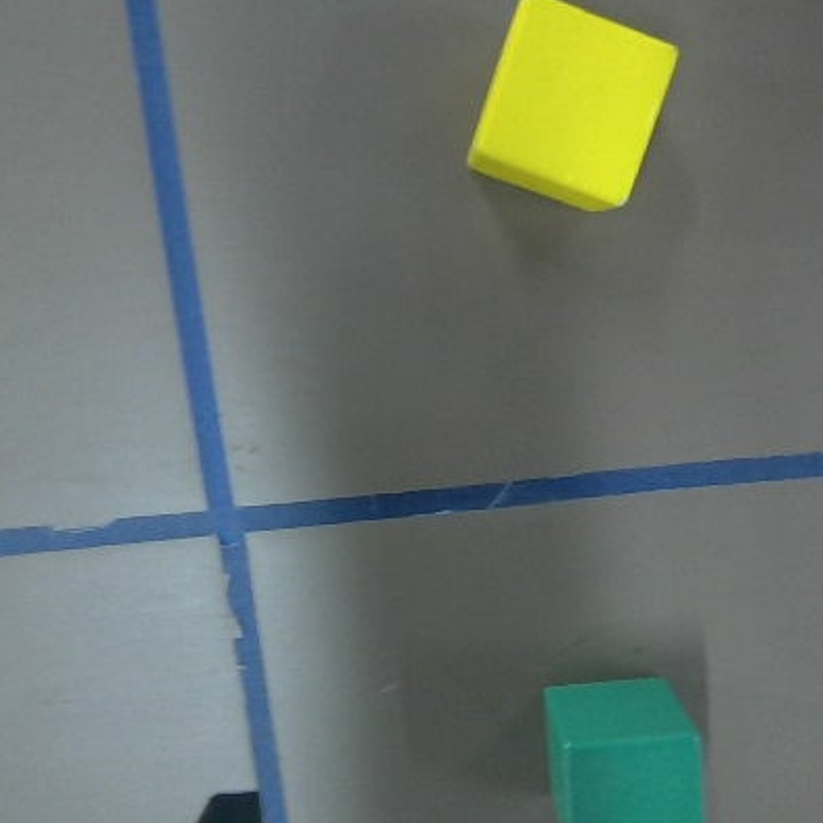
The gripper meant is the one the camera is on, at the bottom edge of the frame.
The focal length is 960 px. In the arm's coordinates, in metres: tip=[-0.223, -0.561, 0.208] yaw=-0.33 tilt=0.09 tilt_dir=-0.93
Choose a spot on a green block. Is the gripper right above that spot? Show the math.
Green block: at (622, 741)
Going straight down, the gripper lands at: (468, 525)
Error right in the image: about 0.050 m
Error up in the image: about -0.069 m
Image right, in the arm's axes = (cos(yaw), sin(yaw)) = (cos(-0.33), sin(-0.33)) = (0.946, -0.324)
Image up, in the arm's axes = (-sin(yaw), cos(yaw)) = (0.324, 0.946)
Move = error right * image right + error up * image up = 0.050 * (0.946, -0.324) + (-0.069) * (0.324, 0.946) = (0.025, -0.081) m
New position = tip + move = (-0.223, -0.561) + (0.025, -0.081) = (-0.198, -0.642) m
Distance to move = sqrt(0.025^2 + (-0.081)^2) = 0.085 m
Lined up (within 0.02 m)? 0.085 >= 0.02, so no
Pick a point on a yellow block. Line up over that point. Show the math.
Yellow block: at (577, 92)
Going straight down, the gripper lands at: (468, 525)
Error right in the image: about 0.033 m
Error up in the image: about 0.145 m
Image right, in the arm's axes = (cos(yaw), sin(yaw)) = (cos(-0.33), sin(-0.33)) = (0.946, -0.324)
Image up, in the arm's axes = (-sin(yaw), cos(yaw)) = (0.324, 0.946)
Move = error right * image right + error up * image up = 0.033 * (0.946, -0.324) + 0.145 * (0.324, 0.946) = (0.078, 0.126) m
New position = tip + move = (-0.223, -0.561) + (0.078, 0.126) = (-0.145, -0.435) m
Distance to move = sqrt(0.078^2 + 0.126^2) = 0.148 m
Lined up already (within 0.02 m)? 0.148 >= 0.02, so no
